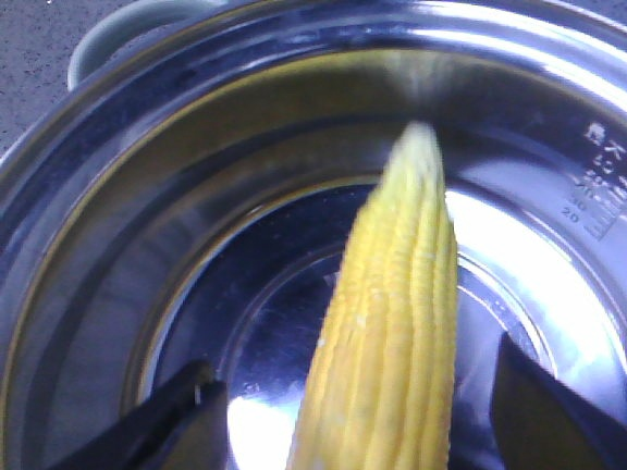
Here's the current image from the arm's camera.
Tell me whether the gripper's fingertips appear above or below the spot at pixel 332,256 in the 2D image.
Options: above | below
below
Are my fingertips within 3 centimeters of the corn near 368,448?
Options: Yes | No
Yes
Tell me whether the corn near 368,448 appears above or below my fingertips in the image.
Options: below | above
below
